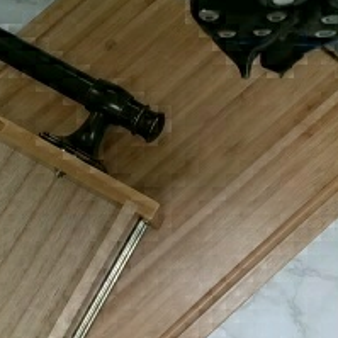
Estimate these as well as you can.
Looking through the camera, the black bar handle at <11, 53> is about 38.3 cm away.
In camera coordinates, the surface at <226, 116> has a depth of 43.6 cm.
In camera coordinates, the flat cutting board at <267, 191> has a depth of 42.4 cm.
